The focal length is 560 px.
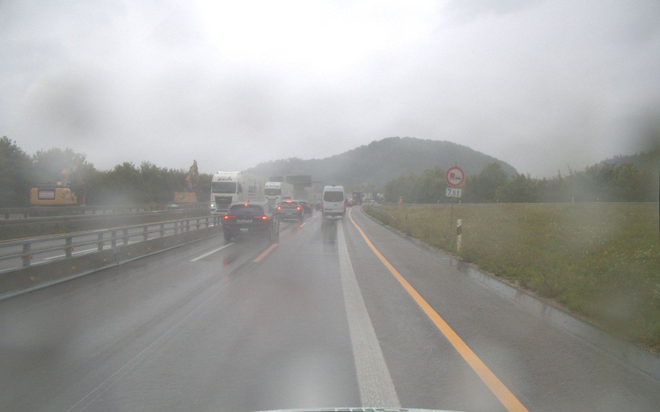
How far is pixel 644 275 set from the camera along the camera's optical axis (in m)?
12.5

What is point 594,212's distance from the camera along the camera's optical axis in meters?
40.0

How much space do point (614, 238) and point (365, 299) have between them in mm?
16270

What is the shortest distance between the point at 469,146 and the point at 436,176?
158cm

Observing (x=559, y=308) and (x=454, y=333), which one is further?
(x=559, y=308)

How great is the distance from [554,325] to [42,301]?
7869mm

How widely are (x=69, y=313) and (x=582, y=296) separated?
915 cm

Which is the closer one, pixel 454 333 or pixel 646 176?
pixel 454 333

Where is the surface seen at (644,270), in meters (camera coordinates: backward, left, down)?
(-13.46, -7.50, 1.56)

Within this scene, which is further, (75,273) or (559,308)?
(75,273)

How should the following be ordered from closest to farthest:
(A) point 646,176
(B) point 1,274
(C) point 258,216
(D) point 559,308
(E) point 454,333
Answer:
(E) point 454,333 → (B) point 1,274 → (D) point 559,308 → (C) point 258,216 → (A) point 646,176

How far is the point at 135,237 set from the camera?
1480 cm

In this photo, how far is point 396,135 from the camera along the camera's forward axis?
2066 centimetres

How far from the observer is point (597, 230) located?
2476cm

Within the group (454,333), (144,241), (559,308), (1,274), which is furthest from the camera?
(144,241)

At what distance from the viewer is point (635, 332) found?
6.86 meters

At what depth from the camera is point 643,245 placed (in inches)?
714

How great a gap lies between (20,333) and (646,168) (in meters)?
77.2

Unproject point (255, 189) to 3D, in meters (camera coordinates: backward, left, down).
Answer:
(-19.26, 2.78, -0.43)

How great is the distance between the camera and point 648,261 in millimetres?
14748

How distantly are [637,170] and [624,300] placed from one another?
72129 millimetres

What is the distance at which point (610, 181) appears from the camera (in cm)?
7384

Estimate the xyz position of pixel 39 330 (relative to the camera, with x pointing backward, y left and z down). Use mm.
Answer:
(-7975, 4255, 1748)
